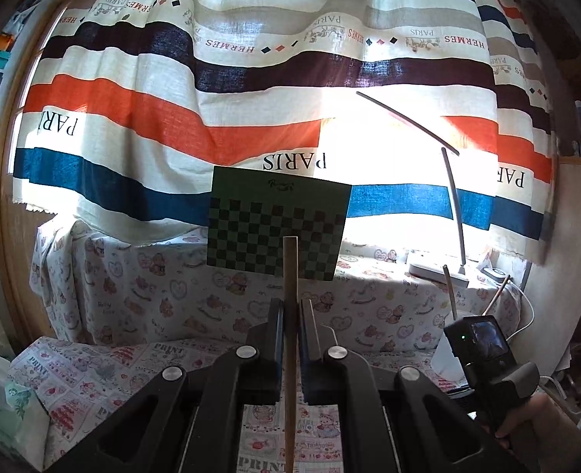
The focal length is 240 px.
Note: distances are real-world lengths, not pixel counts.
1. Straight-line distance, pixel (x=379, y=341) to pixel (x=304, y=294)?
0.175 m
2. From the viewpoint of this shot, is pixel (x=379, y=341) under 0.16 m away?
nope
3. Estimate depth: pixel (x=179, y=361).
Somewhere near 0.286 m.
